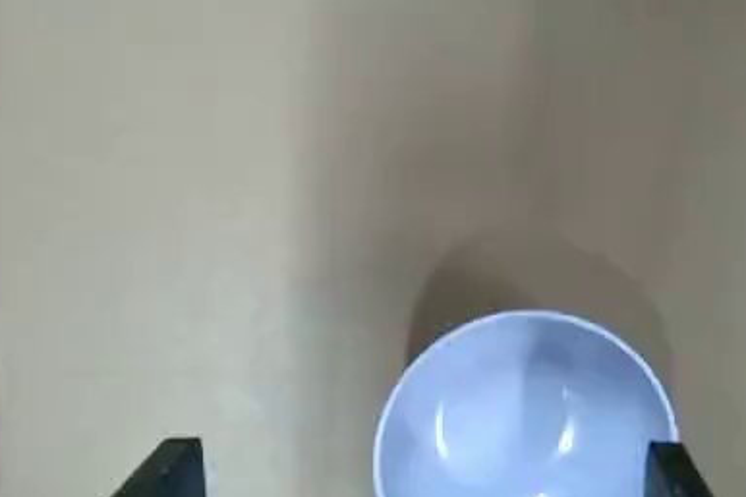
How far sideways must you move the gripper to be aligned with the bowl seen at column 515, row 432? Measure in mm. A rough figure will do. Spell it out.
Answer: twenty-eight millimetres to the right
